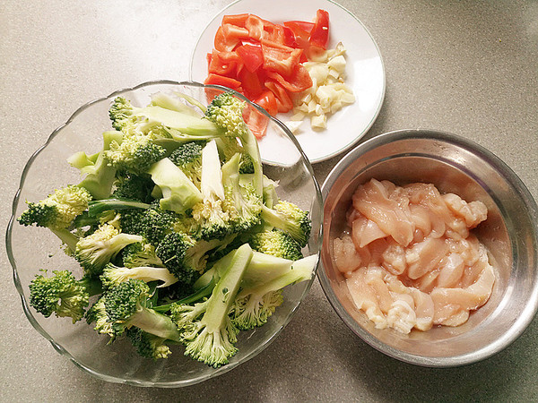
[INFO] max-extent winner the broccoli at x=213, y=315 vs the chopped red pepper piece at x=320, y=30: broccoli
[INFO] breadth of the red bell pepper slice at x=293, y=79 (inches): 1.0
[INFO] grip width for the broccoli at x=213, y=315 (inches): 2.0
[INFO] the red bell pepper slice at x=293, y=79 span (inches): 1.7
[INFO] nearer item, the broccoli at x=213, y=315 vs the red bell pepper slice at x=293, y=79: broccoli
